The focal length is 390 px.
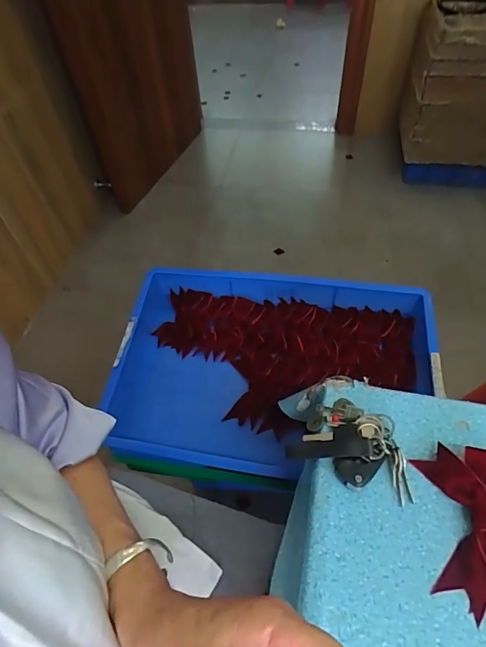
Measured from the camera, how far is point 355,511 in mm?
390

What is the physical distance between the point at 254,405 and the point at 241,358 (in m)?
0.101

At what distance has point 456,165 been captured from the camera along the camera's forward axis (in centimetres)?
166.5

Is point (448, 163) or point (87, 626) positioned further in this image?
point (448, 163)

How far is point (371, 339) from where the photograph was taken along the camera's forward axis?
0.754 metres

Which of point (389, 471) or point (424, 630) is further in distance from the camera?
point (389, 471)

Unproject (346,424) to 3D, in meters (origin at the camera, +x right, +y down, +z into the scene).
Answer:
(0.113, 0.111, 0.429)

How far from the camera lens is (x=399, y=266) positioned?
1608 millimetres

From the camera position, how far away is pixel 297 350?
0.752 metres

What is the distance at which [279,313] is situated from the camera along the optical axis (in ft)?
2.603

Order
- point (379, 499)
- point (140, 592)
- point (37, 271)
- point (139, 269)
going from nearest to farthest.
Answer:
point (140, 592)
point (379, 499)
point (37, 271)
point (139, 269)

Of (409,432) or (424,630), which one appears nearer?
(424,630)

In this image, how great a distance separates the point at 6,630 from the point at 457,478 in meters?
0.380

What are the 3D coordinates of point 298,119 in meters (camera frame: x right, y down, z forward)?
(0.325, -1.207, 2.318)

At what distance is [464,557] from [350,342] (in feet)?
1.457

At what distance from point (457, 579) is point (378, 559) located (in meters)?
0.066

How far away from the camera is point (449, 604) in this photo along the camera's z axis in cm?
34.2

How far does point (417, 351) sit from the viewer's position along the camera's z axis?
717 millimetres

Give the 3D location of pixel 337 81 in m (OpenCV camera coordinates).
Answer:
(0.440, -1.130, 1.833)

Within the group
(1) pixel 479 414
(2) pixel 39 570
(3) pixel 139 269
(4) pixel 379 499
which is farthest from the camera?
(3) pixel 139 269

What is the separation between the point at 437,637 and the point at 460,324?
114.9 centimetres

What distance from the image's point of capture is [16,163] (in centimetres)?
142.8

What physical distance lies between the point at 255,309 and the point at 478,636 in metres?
0.579
